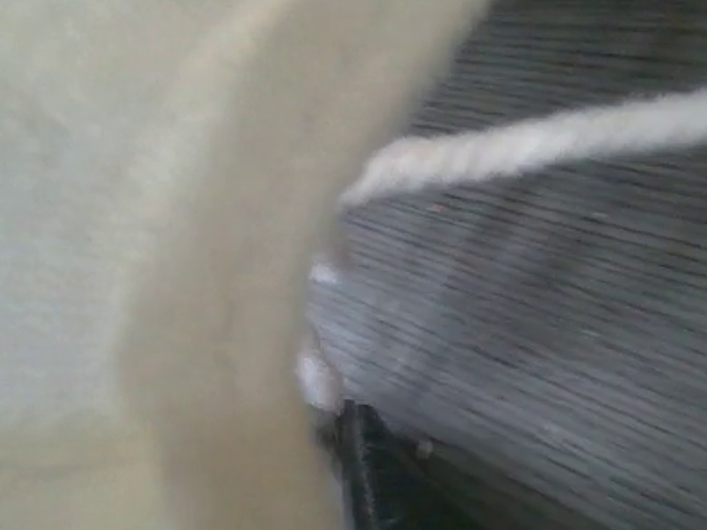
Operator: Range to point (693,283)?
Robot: It's 0.130 metres away.
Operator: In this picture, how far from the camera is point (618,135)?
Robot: Point (618,135) sits about 0.150 metres away.
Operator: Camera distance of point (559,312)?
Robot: Approximately 0.141 metres.
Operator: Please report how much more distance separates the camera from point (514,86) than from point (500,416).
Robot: 0.032 metres behind.
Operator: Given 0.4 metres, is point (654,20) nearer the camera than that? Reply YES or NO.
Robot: YES
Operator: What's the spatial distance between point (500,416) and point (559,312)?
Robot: I get 0.022 metres.
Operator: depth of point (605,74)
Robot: 0.158 metres from the camera.
